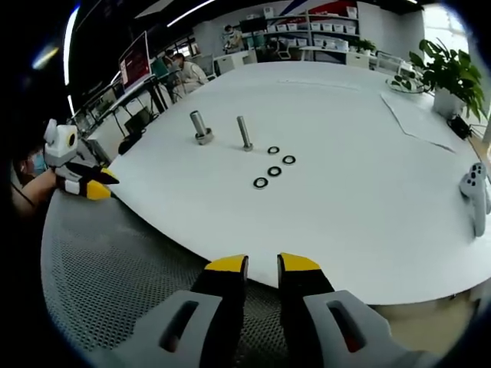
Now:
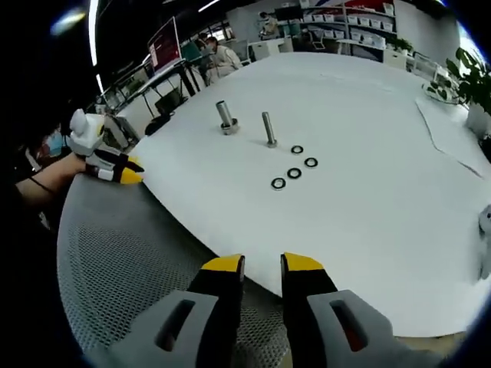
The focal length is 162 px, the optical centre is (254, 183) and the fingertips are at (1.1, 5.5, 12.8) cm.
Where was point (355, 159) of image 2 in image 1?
[330, 152]
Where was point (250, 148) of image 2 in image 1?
[227, 153]
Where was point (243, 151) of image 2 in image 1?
[220, 157]
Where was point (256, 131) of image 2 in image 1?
[231, 138]
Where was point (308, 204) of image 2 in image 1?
[292, 198]
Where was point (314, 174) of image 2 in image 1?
[294, 171]
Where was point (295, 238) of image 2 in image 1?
[284, 235]
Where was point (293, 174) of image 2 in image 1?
[273, 172]
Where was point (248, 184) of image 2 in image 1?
[230, 187]
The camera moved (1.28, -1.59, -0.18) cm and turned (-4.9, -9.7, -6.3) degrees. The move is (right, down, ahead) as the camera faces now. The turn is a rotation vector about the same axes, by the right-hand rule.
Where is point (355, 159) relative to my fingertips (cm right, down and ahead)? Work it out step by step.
In image 1: (330, 152)
Lens distortion: too large to triangulate
Estimated depth ≈ 20.3 cm
Right of the camera ≈ 14.9 cm
Down from the camera ≈ -3.7 cm
Offset = (right, down, depth) - fingertips = (14.9, -3.7, 20.3) - (1.1, 5.5, 12.8) = (13.8, -9.2, 7.5) cm
Is that point where the fingertips would close? no
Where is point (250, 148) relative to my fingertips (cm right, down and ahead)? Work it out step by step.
In image 1: (227, 153)
Lens distortion: small
Without the rotation = (227, 153) rotated by (4.9, 9.7, 6.3) degrees = (259, 138)
Shift in y = 138 - 148 = -10 px
Pixels from centre = 138 - 183 = -45 px
Depth = (focal length * move down - pixels from centre * move ahead) / shift = (162 * (-1.59) - (-45) * (-0.18)) / (-10) = (-257.58 - 8.1) / (-10) = -265.68 / (-10) = 26.6 cm
Right of the camera ≈ -0.6 cm
Down from the camera ≈ -5.9 cm
Offset = (right, down, depth) - fingertips = (-0.6, -5.9, 26.6) - (1.1, 5.5, 12.8) = (-1.7, -11.4, 13.8) cm
Is that point where the fingertips would close? no
